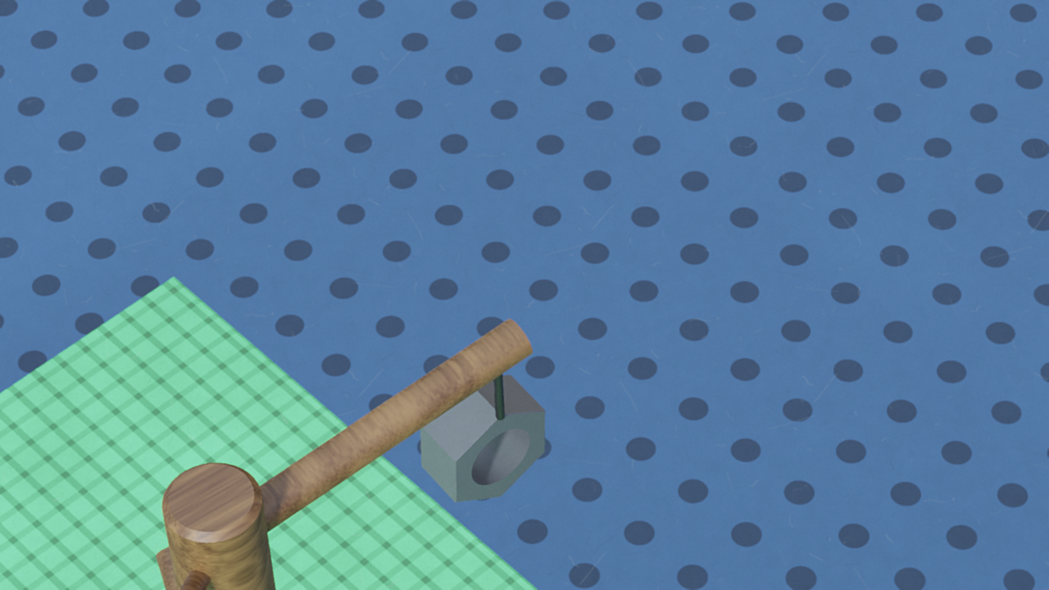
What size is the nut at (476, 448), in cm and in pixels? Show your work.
Real span ≈ 3.7 cm
Edges: (438, 484), (531, 397)
Apparent span = √((531 − 438)² + (484 − 397)²) = 127 px
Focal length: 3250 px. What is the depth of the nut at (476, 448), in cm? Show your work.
Distance from the camera = focal length × real span / apparent span = 3250 × 3.7 / 127 = 94.7 cm
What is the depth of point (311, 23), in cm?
269.0
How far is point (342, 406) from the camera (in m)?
2.421
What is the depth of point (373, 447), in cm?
88.0
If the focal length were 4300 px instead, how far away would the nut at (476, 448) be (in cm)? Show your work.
Distance from the camera = focal length × real span / apparent span = 4300 × 3.7 / 127 = 125.3 cm
